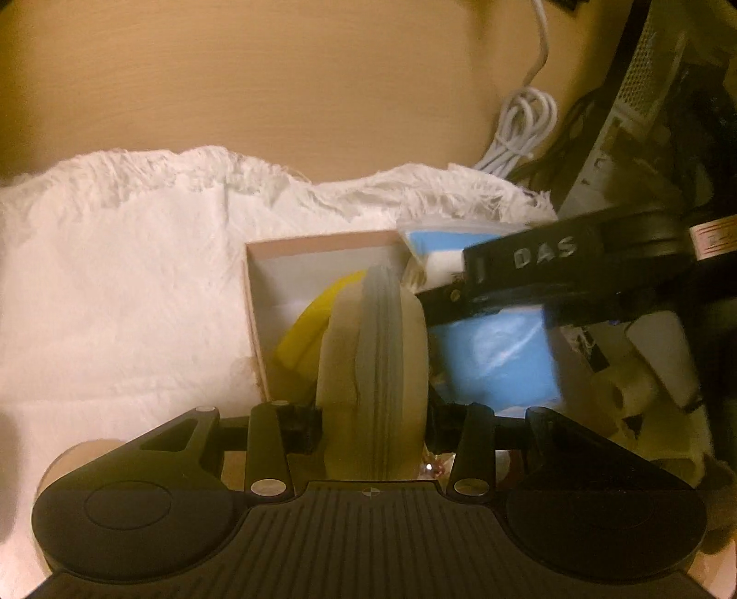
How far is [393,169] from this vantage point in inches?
11.48

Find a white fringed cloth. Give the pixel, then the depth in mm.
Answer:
(115,277), 205 mm

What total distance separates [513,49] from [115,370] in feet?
1.443

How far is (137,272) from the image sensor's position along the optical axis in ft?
0.712

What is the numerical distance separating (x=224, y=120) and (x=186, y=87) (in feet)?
0.149

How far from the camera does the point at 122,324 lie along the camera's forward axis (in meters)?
0.206

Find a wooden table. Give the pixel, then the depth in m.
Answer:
[277, 83], 0.225 m

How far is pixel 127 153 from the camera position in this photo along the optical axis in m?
0.204

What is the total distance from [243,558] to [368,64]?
12.02 inches

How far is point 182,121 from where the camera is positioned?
0.720 ft

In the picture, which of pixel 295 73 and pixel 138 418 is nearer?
pixel 138 418

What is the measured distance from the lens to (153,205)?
22.0 cm

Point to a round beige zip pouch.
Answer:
[373,378]

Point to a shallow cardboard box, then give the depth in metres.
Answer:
[318,242], 0.233 metres

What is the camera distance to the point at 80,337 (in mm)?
191

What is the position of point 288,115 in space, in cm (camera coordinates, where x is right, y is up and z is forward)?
(-6.6, 15.5, 24.9)

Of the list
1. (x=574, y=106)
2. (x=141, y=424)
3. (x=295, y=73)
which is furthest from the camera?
(x=574, y=106)

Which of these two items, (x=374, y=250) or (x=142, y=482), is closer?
(x=142, y=482)

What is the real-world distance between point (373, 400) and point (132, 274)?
0.217 meters

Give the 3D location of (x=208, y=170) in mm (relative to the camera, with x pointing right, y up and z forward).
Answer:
(-128, 106, 241)

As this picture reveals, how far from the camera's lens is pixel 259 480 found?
0.063 metres
